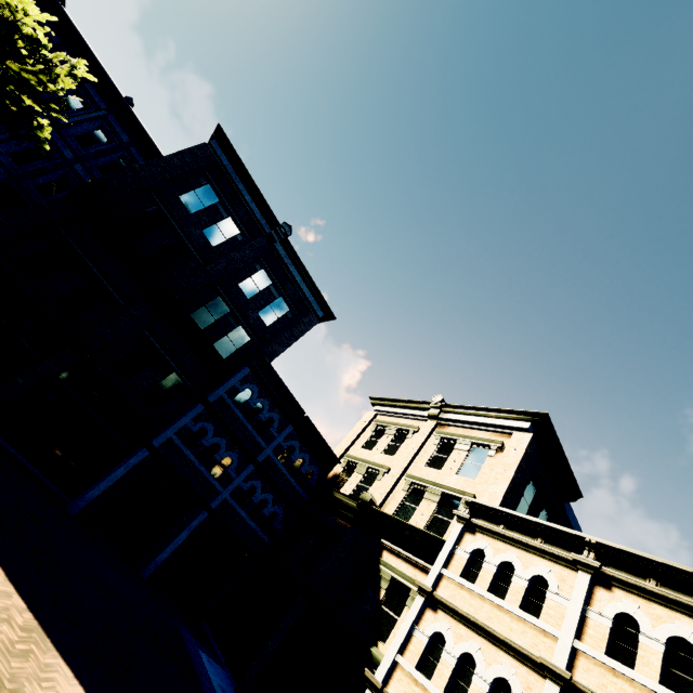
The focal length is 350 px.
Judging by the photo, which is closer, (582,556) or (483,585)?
(582,556)

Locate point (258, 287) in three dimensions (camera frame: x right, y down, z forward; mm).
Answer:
(-4891, -3271, 19203)

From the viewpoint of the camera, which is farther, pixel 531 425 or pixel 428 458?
pixel 428 458

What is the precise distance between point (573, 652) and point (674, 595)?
277cm

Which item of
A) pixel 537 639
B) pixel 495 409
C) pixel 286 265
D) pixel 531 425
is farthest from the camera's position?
pixel 286 265

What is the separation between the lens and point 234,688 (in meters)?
12.6

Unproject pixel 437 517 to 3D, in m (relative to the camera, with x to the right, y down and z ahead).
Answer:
(3.86, 7.20, 14.63)

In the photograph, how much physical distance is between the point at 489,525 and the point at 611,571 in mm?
3495

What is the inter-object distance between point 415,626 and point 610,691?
4.95 meters

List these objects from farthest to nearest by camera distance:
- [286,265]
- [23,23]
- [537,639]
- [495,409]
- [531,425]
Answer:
1. [286,265]
2. [495,409]
3. [531,425]
4. [23,23]
5. [537,639]

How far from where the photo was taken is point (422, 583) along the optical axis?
11.5 m

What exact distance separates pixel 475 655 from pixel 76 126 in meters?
27.8

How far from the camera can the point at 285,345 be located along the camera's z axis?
19.6 m

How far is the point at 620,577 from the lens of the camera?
9109 mm

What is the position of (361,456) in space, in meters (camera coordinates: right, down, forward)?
(0.86, 6.49, 20.47)

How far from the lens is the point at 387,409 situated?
74.7ft

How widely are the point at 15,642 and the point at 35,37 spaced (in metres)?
16.4

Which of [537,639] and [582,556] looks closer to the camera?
[537,639]

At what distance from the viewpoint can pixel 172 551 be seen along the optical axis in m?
15.2

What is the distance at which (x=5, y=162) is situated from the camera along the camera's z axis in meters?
16.2

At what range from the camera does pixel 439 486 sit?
51.0 feet

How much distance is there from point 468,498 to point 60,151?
24.9m

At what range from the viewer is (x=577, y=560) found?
32.3 feet
